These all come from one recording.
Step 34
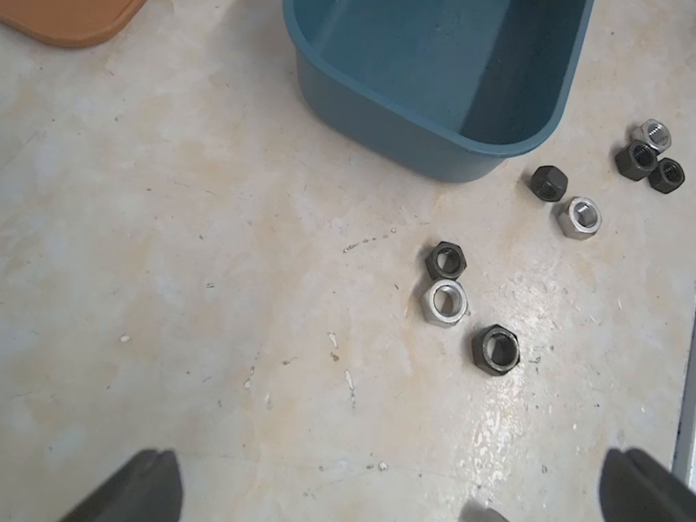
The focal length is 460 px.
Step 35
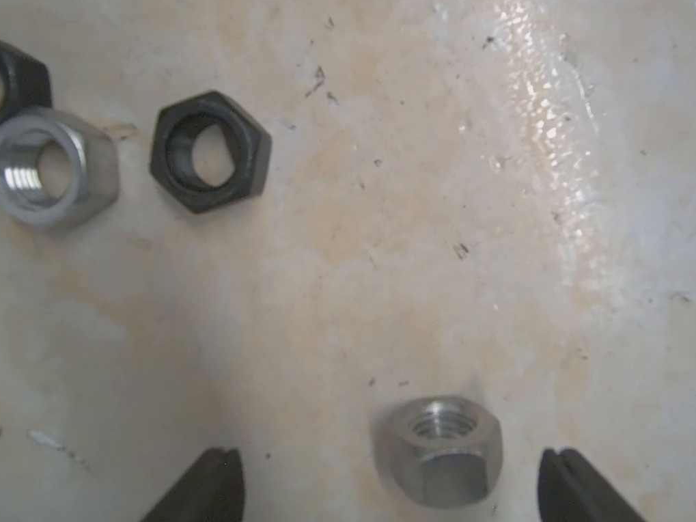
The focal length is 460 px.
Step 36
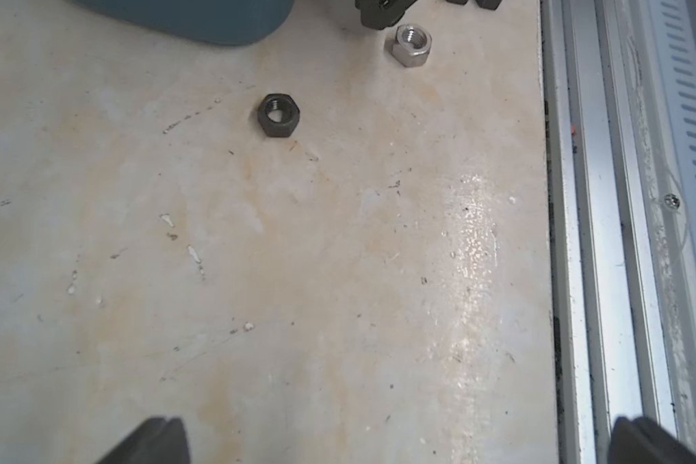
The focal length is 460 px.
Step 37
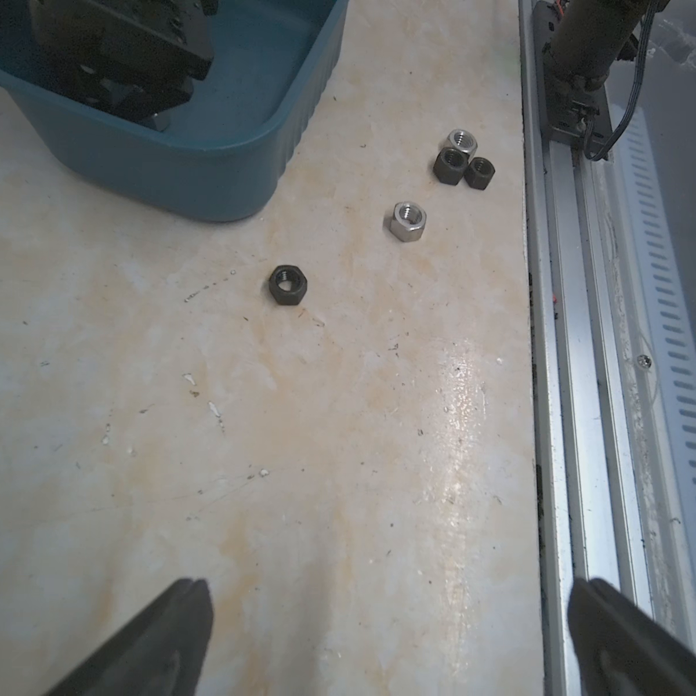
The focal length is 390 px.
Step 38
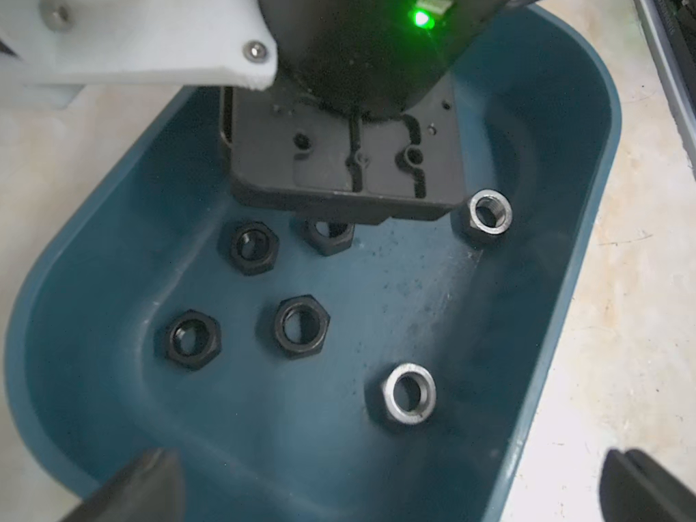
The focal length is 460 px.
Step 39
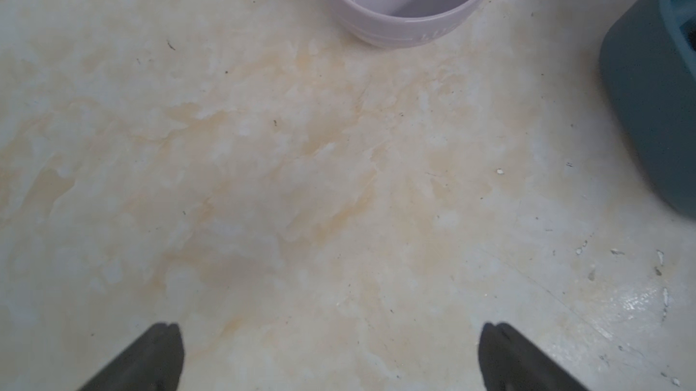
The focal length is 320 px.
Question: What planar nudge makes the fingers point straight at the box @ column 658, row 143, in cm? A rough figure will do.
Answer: 20 centimeters right, then 0 centimeters up

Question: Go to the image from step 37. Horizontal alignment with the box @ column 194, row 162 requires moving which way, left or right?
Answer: Left

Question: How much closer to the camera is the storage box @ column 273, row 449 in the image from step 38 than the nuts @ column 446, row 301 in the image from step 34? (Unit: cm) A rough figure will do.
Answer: 7 centimeters

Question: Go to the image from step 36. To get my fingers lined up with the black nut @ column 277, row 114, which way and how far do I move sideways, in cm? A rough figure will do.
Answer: 6 centimeters left

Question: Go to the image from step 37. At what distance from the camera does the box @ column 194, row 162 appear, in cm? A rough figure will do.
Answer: 21 centimeters

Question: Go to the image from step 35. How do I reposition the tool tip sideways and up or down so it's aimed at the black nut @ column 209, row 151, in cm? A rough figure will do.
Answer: 4 centimeters left, then 5 centimeters up

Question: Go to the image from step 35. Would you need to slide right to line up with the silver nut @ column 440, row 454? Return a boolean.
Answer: True

